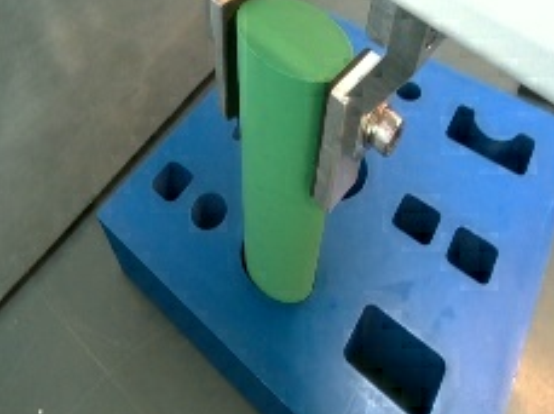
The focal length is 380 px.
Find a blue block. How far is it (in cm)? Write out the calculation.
Location: (393, 378)
Opposite edges: (103, 210), (528, 325)
Apparent span = sqrt((528 - 103)^2 + (325 - 210)^2) = 440 px
Physical span ≈ 24.7 cm
Depth = focal length * physical span / apparent span = 380 * 24.7 / 440 = 21.3 cm
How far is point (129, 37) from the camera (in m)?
0.33
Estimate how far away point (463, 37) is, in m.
0.07
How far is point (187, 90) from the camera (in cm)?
35.6
